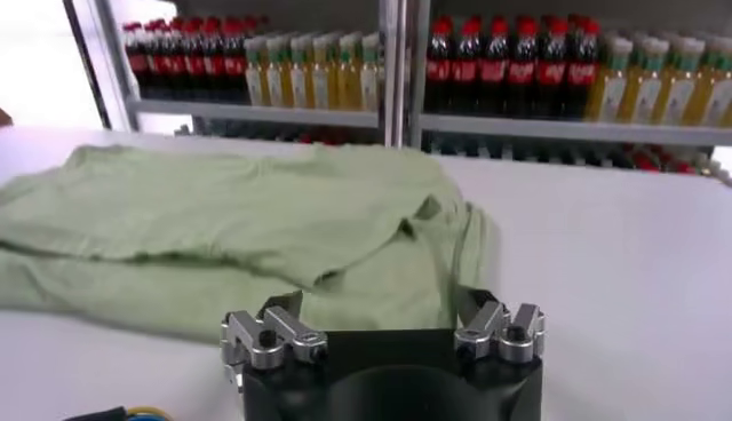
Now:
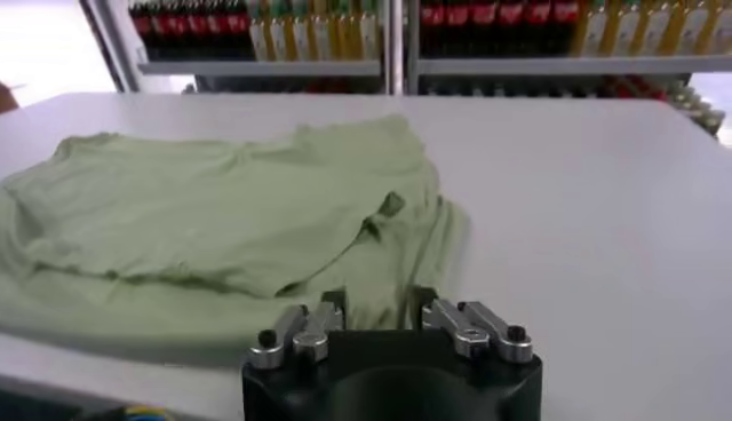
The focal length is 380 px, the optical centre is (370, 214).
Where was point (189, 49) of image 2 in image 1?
[183, 89]
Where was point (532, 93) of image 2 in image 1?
[543, 156]
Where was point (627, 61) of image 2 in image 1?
[648, 129]
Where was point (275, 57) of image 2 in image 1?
[270, 103]
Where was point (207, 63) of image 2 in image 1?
[200, 104]
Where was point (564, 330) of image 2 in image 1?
out of view
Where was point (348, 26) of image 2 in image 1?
[348, 76]
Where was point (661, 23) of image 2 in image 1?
[685, 92]
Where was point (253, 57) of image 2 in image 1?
[247, 101]
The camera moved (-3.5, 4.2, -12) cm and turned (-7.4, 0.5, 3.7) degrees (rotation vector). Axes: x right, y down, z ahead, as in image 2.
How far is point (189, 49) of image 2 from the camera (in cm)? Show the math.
In image 1: (183, 89)
Lens distortion: small
Corrected for the turn = (183, 89) rotated by (7.4, -0.5, -3.7) degrees = (159, 45)
Disparity in x = 159 - 189 = -30 px
Pixels from centre = 159 - 370 = -211 px
Depth = (focal length * move right - pixels from centre * move ahead) / disparity = (380 * (-3.5) - (-211) * (-12)) / (-30) = (-1330 - 2532) / (-30) = -3862 / (-30) = 128.7 cm
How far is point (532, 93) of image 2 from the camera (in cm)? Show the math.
In image 1: (543, 156)
Lens distortion: small
Corrected for the turn = (543, 156) rotated by (7.4, -0.5, -3.7) degrees = (538, 93)
Disparity in x = 538 - 532 = 6 px, too small to triangulate
Depth ≈ 127.3 cm
